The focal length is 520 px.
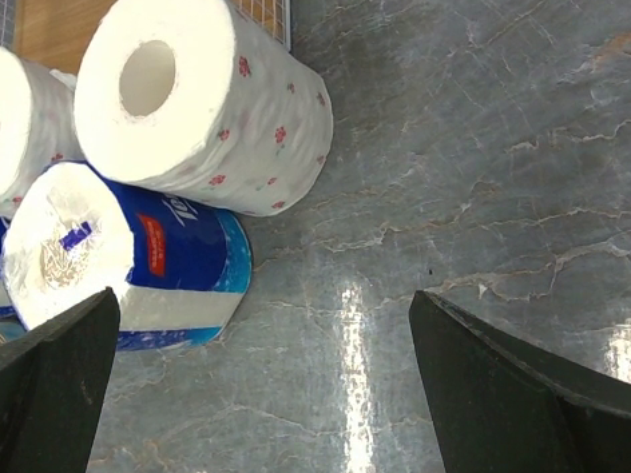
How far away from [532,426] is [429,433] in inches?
8.78

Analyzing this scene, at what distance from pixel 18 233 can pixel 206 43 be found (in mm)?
160

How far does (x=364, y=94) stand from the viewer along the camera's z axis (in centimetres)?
33.0

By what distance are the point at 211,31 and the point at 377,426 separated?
23.1 cm

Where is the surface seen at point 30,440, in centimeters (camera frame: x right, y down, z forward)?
(-5.1, 3.7, 9.0)

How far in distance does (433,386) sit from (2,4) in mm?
588

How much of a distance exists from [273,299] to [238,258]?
0.036 meters

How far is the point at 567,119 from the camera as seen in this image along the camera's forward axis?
0.280 m

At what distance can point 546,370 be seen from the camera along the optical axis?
91mm

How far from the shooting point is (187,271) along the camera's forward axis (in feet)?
0.936

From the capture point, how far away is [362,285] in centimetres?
31.7

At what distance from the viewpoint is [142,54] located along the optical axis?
261 mm

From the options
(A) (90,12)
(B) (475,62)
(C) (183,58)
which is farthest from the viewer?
(A) (90,12)

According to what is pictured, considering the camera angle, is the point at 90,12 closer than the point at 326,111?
No

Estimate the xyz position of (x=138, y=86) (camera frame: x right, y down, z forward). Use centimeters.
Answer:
(-9.2, -7.8, 26.4)

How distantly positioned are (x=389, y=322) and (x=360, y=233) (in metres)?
0.056

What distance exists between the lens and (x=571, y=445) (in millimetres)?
75

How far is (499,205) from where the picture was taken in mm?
290

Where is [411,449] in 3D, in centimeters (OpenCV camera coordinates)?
(5.3, 11.8, 29.6)

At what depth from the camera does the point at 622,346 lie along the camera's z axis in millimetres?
260

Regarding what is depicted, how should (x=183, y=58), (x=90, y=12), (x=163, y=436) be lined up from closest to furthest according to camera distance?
(x=183, y=58) → (x=163, y=436) → (x=90, y=12)

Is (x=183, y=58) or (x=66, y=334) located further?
(x=183, y=58)

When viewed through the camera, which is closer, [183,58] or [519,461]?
[519,461]
